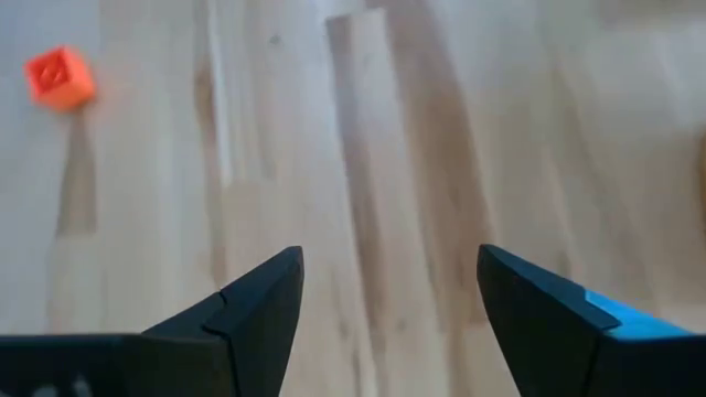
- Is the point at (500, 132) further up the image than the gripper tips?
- yes
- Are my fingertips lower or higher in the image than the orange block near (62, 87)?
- lower
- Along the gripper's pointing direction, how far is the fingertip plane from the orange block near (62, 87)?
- about 6.4 in
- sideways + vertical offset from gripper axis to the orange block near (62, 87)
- 8.6 in to the left, 1.7 in up
